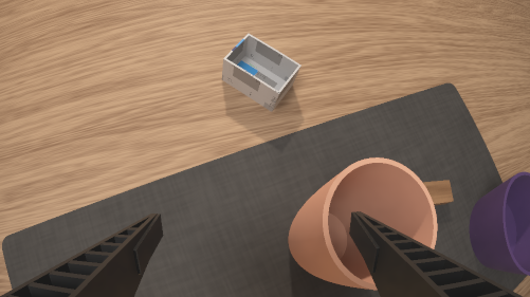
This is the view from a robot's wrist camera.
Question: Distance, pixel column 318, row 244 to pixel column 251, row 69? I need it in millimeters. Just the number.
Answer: 227

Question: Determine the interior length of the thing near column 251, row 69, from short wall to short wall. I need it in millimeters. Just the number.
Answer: 61

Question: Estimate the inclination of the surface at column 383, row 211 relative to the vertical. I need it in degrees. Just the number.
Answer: 3

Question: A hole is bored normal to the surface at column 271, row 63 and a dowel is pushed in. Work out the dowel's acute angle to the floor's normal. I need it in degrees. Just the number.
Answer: 89

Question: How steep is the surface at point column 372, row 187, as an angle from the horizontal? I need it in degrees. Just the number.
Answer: 88

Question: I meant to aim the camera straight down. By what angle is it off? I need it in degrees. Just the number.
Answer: 22

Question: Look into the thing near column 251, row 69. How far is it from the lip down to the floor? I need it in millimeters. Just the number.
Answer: 37

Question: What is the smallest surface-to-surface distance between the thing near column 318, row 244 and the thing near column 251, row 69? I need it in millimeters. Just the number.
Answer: 102

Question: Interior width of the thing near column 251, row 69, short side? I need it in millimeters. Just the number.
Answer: 39

